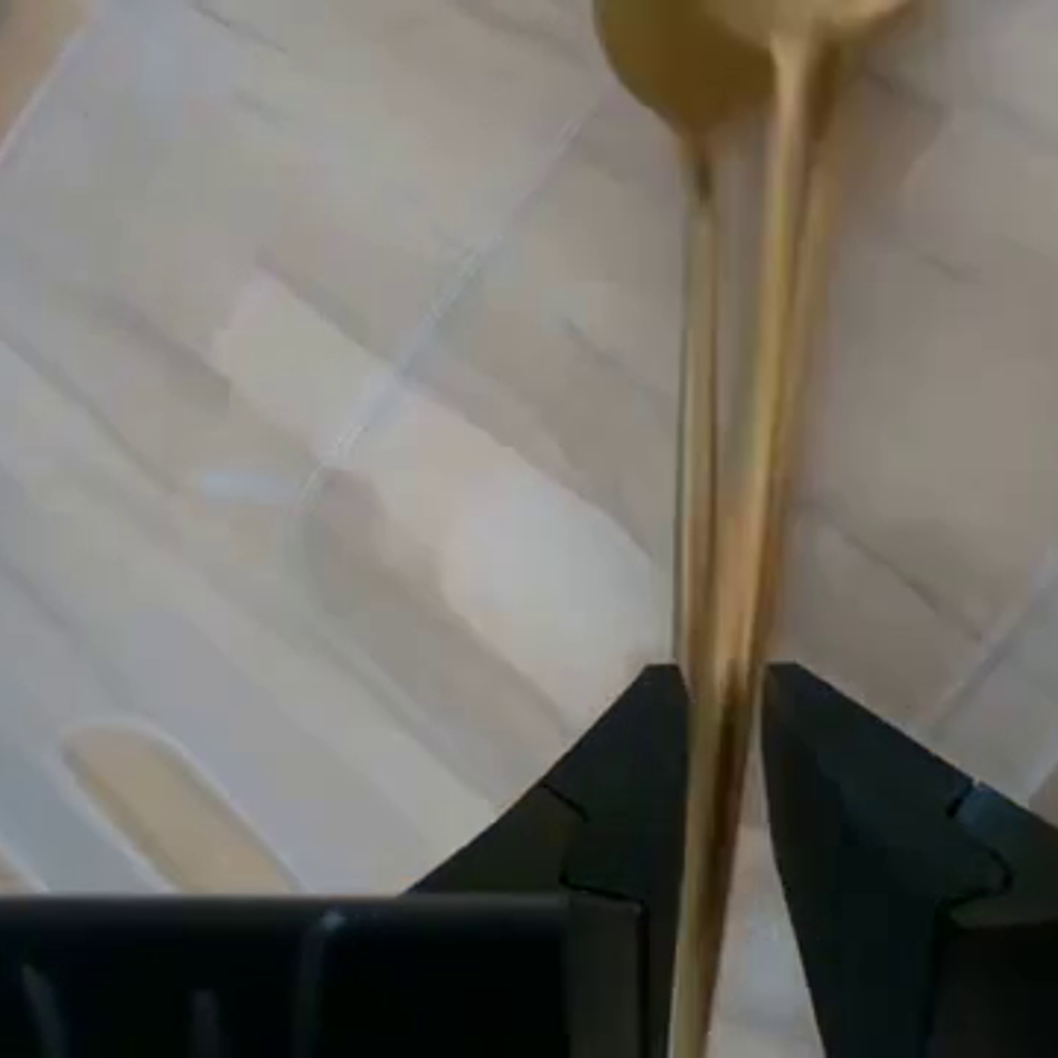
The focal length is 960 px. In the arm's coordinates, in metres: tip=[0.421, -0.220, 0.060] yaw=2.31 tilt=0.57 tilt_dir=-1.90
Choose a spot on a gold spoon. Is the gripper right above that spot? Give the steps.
Gold spoon: pixel (689, 69)
Spot straight below the gripper: (804, 686)
Gap right in the image ≈ -0.016 m
Gap up in the image ≈ 0.105 m
Image right, in the arm's axes = (cos(yaw), sin(yaw)) = (cos(2.31), sin(2.31)) = (-0.674, 0.739)
Image up, in the arm's axes = (-sin(yaw), cos(yaw)) = (-0.739, -0.674)
Move = gap right × image right + gap up × image up = -0.016 × (-0.674, 0.739) + 0.105 × (-0.739, -0.674) = (-0.067, -0.083) m
Goal = tip + move = (0.421, -0.220) + (-0.067, -0.083) = (0.354, -0.303) m
Distance to move = √((-0.067)² + (-0.083)²) = 0.107 m
Lined up (within 0.02 m)? 0.107 ≥ 0.02, so no
